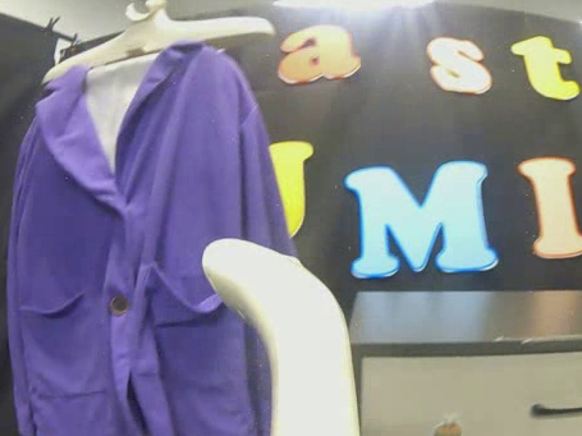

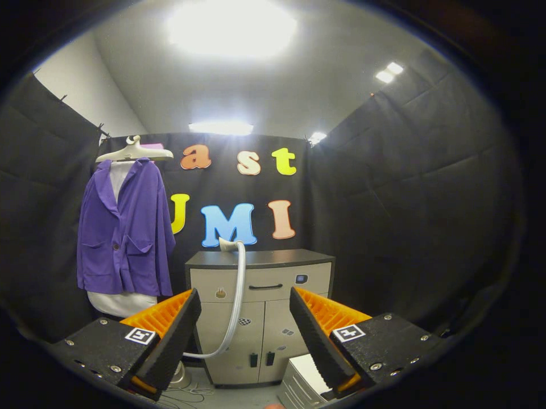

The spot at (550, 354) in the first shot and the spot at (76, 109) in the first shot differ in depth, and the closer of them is the spot at (550, 354) in the first shot.
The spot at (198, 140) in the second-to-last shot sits 18.8 inches from the camera.
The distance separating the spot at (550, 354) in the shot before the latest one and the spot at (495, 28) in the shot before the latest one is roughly 43.9 inches.
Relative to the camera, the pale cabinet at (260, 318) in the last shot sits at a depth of 21.3 inches.
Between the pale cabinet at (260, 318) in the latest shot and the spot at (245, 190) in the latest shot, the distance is 36.3 inches.
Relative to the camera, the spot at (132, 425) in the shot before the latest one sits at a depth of 15.4 inches.
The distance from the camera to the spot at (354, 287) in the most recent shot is 33.9 inches.
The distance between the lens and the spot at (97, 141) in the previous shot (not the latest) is 20.0 inches.
